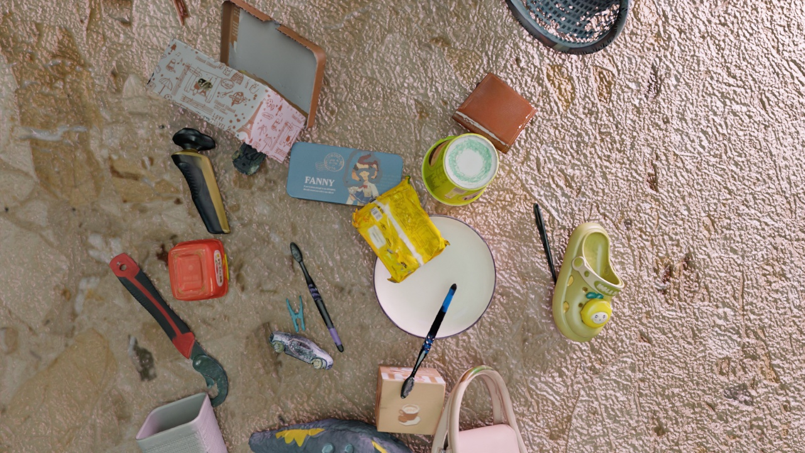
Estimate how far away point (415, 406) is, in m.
0.826
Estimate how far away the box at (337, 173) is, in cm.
87.6
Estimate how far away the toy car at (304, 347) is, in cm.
87.4
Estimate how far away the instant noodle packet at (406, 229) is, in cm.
84.0
